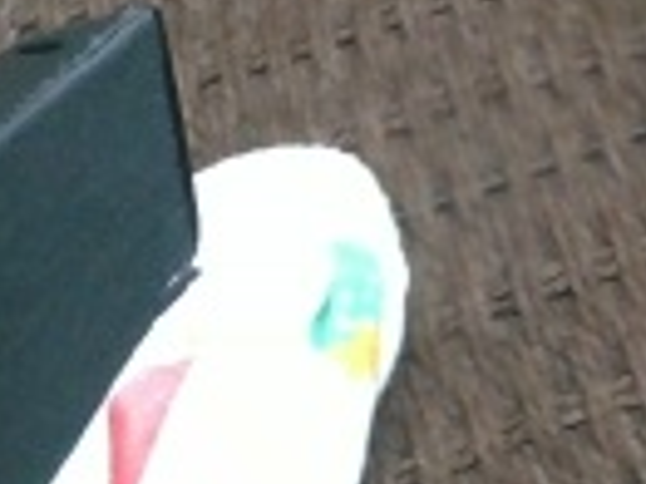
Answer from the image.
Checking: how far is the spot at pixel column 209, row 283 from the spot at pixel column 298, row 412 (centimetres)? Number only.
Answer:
3.4
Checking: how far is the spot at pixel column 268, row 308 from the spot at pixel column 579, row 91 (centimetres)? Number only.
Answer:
9.1
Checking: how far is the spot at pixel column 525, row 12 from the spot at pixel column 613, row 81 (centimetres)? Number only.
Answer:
2.7
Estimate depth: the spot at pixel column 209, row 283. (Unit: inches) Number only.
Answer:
8.4
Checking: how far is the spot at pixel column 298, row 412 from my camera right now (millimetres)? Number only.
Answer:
195
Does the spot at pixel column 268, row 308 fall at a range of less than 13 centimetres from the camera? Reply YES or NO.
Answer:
NO
